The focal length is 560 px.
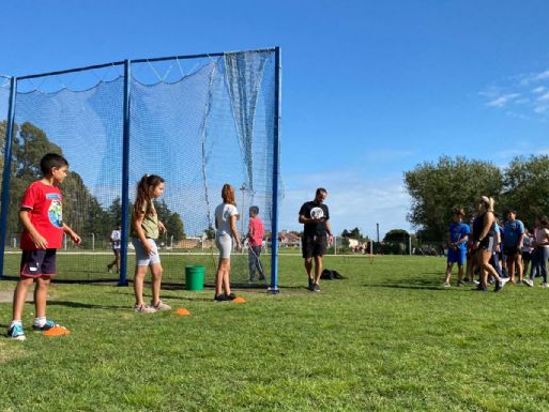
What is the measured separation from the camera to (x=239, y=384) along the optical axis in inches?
145

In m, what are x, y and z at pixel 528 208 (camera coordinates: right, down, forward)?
(26.12, 0.22, 56.30)

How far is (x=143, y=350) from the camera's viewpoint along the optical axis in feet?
15.5

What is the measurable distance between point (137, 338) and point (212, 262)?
5.89 meters

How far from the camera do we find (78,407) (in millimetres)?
3250

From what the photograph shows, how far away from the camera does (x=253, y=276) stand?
34.5 feet

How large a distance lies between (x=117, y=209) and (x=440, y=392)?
8.85 m

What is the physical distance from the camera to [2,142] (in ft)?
40.6

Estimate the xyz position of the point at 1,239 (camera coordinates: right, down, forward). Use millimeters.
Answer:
(-5882, 717, 12257)

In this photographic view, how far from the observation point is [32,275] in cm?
549

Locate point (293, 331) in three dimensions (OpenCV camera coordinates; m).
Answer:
(0.20, 1.27, 5.64)

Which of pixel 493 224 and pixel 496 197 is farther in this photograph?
pixel 496 197

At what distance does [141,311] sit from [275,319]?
1.75 metres

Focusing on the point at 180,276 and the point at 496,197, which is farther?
the point at 496,197

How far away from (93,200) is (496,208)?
2035 inches

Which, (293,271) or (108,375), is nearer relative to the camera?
(108,375)

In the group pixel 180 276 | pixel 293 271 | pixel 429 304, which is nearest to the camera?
pixel 429 304

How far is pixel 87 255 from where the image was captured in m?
11.8

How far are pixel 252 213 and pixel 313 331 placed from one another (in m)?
4.66

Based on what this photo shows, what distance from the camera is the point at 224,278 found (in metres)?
8.30

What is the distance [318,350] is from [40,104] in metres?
9.75

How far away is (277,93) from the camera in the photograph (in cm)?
972

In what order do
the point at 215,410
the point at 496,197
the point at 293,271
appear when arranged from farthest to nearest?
the point at 496,197 → the point at 293,271 → the point at 215,410
